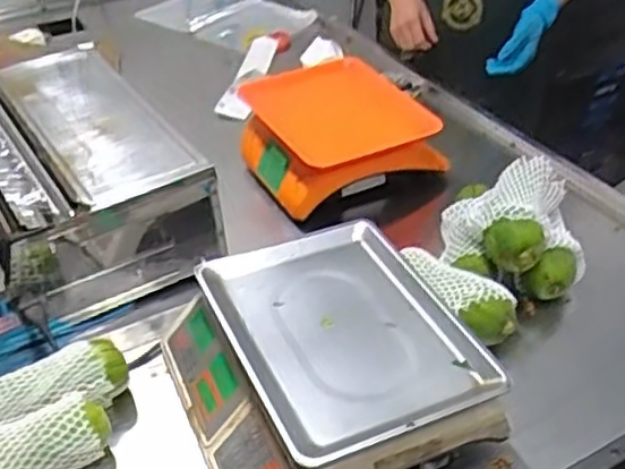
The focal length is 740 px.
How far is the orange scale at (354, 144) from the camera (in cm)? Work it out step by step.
Endpoints: (246, 167), (424, 104)
Real size ~ 31.2 cm
Size in pixels = sqrt((424 - 246)**2 + (167 - 104)**2) = 189 px
Distance from the camera = focal length * real size / size in pixels = 740 * 31.2 / 189 = 122.2 cm
